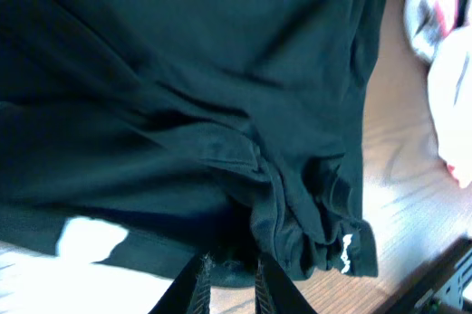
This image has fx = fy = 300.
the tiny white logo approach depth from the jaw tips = 6.0 inches.
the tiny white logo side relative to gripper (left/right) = Right.
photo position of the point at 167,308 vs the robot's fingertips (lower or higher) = Lower.
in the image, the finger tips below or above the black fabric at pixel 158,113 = Below.
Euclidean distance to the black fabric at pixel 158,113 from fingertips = 4.6 inches.
